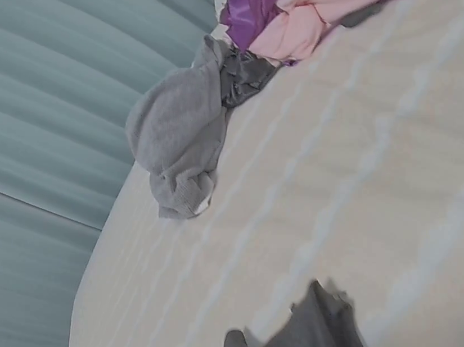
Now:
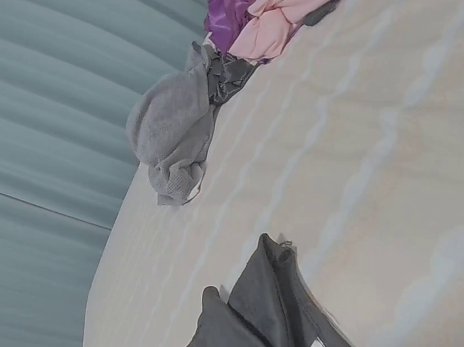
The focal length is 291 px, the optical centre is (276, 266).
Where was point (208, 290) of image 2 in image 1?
[233, 334]
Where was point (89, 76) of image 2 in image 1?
[85, 69]
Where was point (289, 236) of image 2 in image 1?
[342, 285]
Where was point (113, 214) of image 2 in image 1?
[104, 214]
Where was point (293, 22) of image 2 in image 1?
[327, 22]
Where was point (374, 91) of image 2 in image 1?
[453, 117]
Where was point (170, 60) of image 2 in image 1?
[170, 57]
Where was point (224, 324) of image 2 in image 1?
out of view
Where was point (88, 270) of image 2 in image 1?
[76, 271]
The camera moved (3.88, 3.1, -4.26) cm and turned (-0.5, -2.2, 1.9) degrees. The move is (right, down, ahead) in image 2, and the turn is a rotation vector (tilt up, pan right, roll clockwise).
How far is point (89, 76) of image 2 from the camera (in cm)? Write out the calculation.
Same point in image 1: (85, 69)
Lens distortion: too large to triangulate
Depth ≈ 110.9 cm
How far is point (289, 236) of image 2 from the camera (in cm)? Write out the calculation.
Same point in image 1: (342, 285)
Lens distortion: small
Corrected for the turn = (342, 285) rotated by (0.5, 2.2, -1.9) degrees = (354, 280)
Parallax in x = 354 - 289 = 65 px
Pixels from centre = 354 - 276 = 78 px
Depth = (focal length · move right - pixels from centre · move ahead) / parallax = (291 · 3.88 - 78 · (-4.26)) / 65 = (1129.08 - (-332.28)) / 65 = 1461.36 / 65 = 22.5 cm
